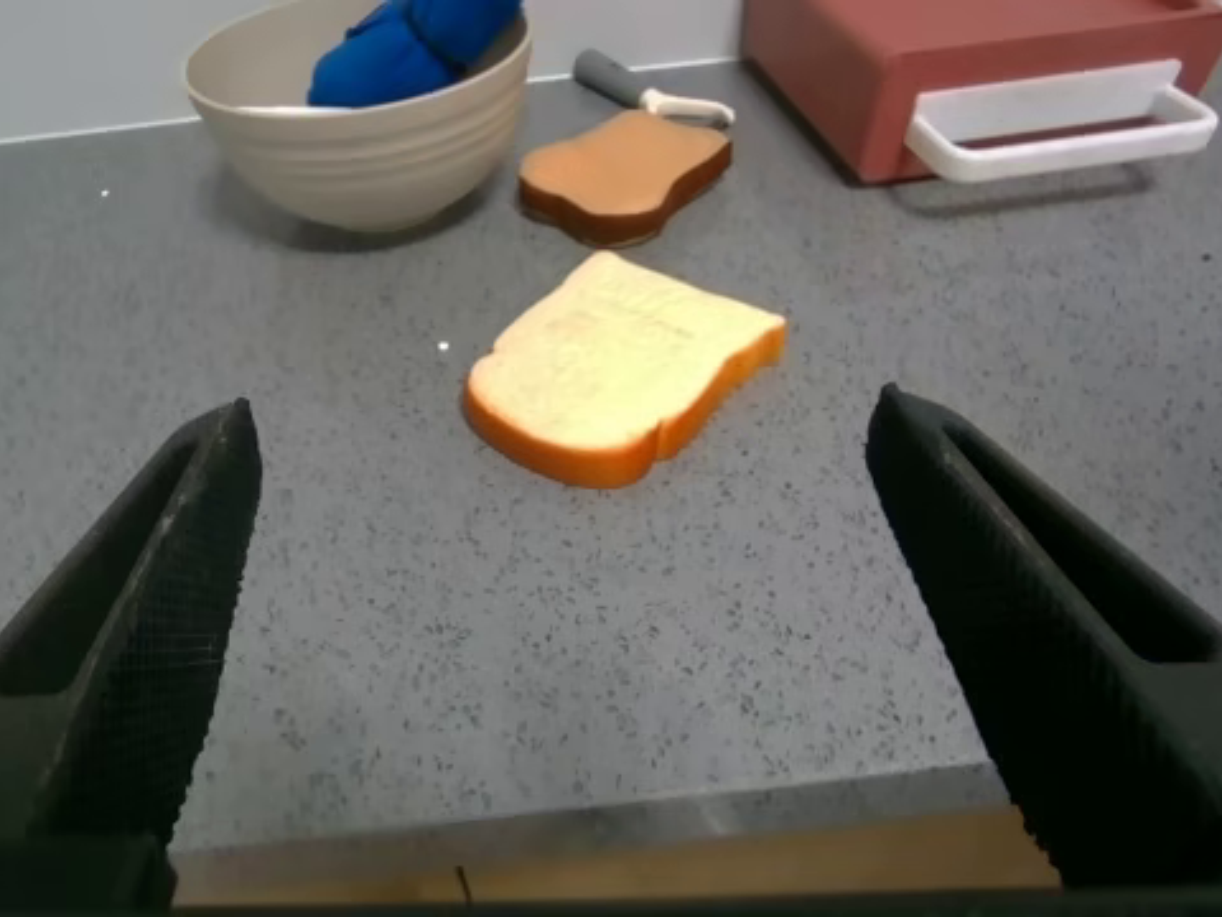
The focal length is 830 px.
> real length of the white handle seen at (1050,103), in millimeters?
157
